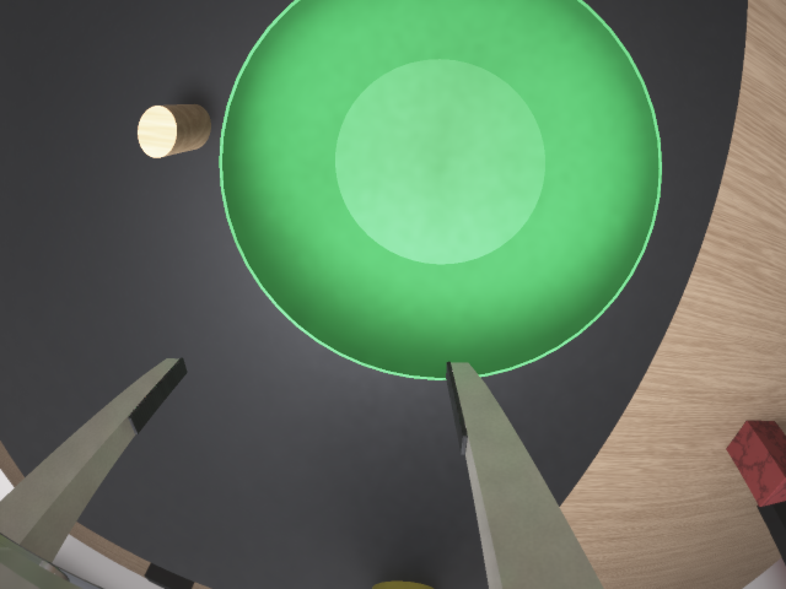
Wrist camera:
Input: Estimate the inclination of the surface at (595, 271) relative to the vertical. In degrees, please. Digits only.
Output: 21
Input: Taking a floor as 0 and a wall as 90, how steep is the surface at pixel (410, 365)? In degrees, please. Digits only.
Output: 84
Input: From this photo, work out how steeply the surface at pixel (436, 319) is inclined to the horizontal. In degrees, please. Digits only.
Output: 50
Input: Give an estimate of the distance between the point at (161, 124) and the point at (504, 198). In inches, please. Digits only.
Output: 7
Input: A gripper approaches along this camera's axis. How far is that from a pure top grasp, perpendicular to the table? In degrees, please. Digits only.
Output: 27
